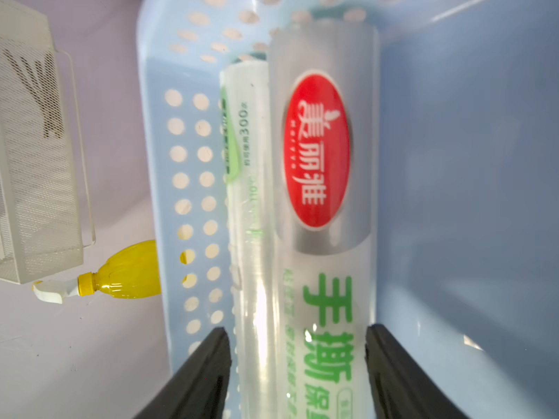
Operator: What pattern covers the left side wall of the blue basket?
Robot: Rows of round holes
Operator: As seen in the photo, which lies farther from the camera: the point at (547, 161) or the point at (417, 285)? Reply in plain English.
Robot: From the camera's viewpoint, the farther of the point at (547, 161) and the point at (417, 285) is the point at (417, 285).
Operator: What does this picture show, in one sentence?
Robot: A gripper's dark fingers are positioned around packaged rolls in a light blue basket, with a yellow bottle and a mesh container off to the side.
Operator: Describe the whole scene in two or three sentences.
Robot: Two long packaged rolls with green printing lie side by side in a light blue plastic basket, and the larger one has a red oval label. Two dark gripper fingers reach in from the bottom edge around the rolls. Outside the basket on the left are a yellow bottle with a white top and a cream-coloured mesh container on a pale surface.
